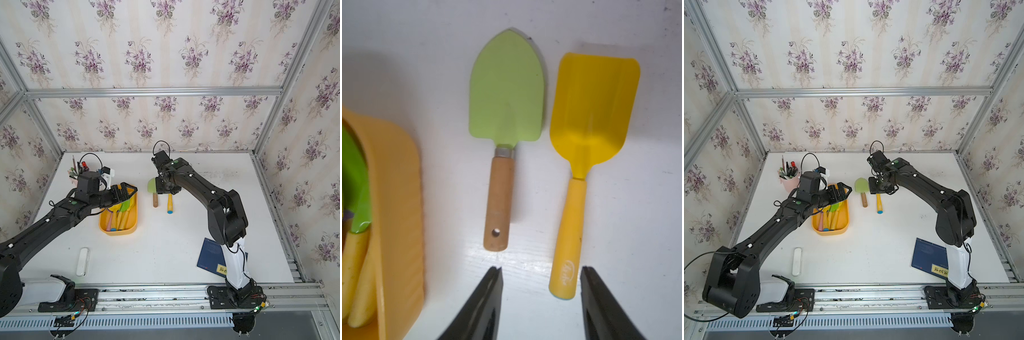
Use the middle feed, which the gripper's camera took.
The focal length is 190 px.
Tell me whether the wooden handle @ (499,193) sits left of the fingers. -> yes
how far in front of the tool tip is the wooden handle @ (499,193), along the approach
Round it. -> 8 centimetres
